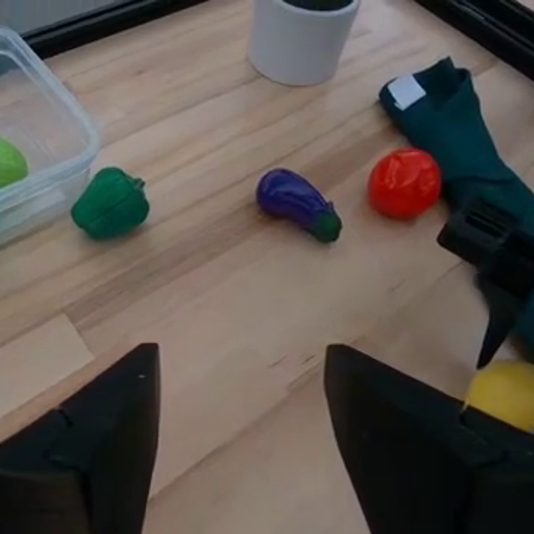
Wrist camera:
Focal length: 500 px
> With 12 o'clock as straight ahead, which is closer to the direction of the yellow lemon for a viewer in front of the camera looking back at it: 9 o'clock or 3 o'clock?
9 o'clock
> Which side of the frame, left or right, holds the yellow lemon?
right
